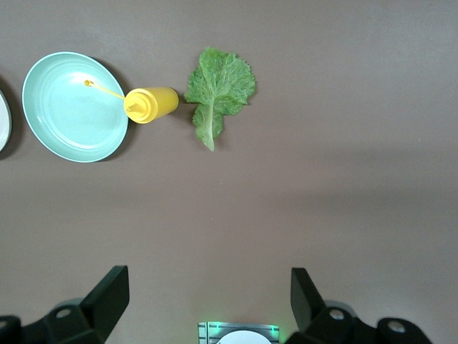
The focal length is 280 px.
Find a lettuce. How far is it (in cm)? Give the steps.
Position in the image: (222, 84)
Opposite edges: (192, 122), (238, 58)
Size in the image = sqrt((238 - 192)**2 + (122 - 58)**2) = 79 px
Actual size ~ 13.7 cm
Distance = focal length * actual size / size in the image = 280 * 13.7 / 79 = 48.6 cm
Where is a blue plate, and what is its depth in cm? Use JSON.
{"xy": [79, 121], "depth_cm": 53.2}
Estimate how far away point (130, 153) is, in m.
0.55
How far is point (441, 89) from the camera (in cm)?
48.0
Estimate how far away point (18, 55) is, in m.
0.51
